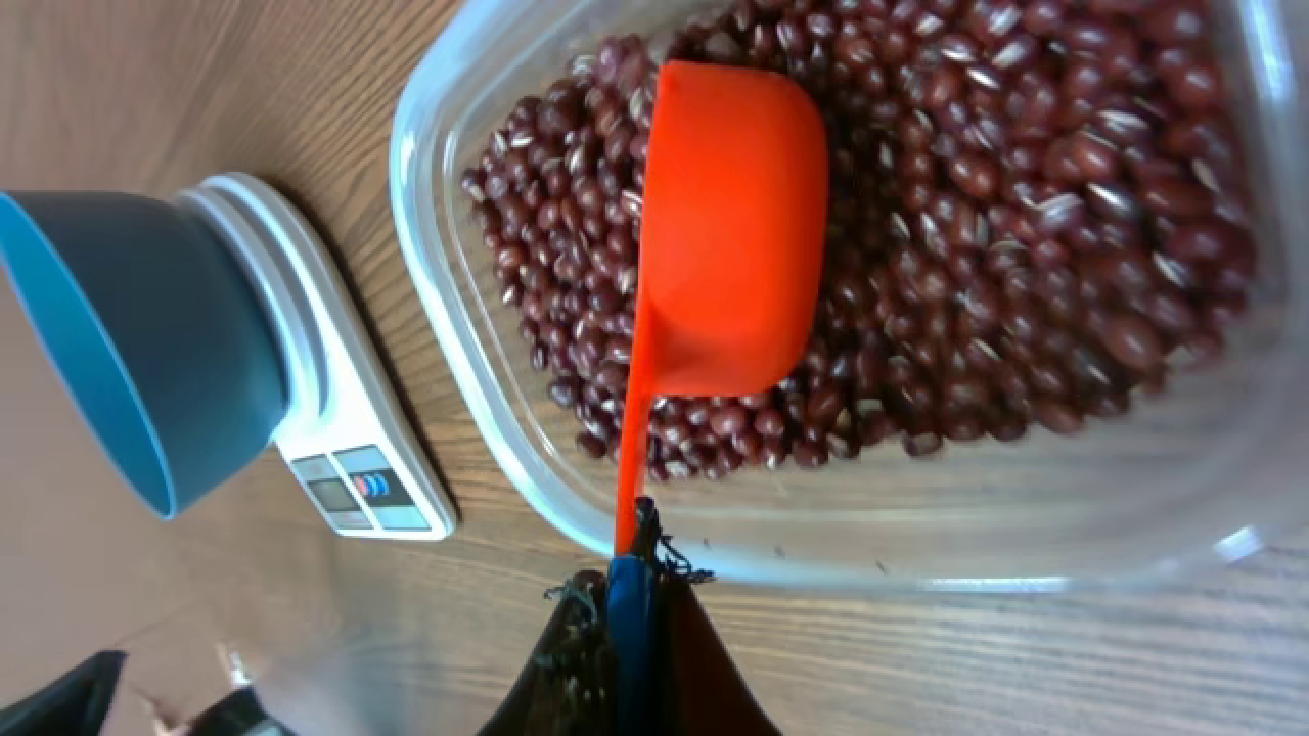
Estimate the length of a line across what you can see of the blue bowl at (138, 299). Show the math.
True span ~ 13.9 cm
Opposite edges: (74, 192), (237, 471)
Span in the image = sqrt((237 - 74)**2 + (471 - 192)**2) = 323 px
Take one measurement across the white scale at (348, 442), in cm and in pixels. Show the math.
True span ~ 21.6 cm
Opposite edges: (215, 175), (397, 539)
Span in the image = sqrt((397 - 215)**2 + (539 - 175)**2) = 407 px
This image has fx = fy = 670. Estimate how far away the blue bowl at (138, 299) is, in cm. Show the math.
Depth = focal length * true span / span in the image = 670 * 13.9 / 323 = 28.8 cm
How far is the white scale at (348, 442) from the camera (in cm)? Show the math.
Depth = focal length * true span / span in the image = 670 * 21.6 / 407 = 35.6 cm
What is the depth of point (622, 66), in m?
0.134
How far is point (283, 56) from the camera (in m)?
0.299
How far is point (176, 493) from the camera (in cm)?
29.3
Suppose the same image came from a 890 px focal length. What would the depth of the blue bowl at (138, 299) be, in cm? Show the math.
Depth = focal length * true span / span in the image = 890 * 13.9 / 323 = 38.3 cm
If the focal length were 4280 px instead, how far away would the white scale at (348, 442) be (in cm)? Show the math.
Depth = focal length * true span / span in the image = 4280 * 21.6 / 407 = 227.1 cm
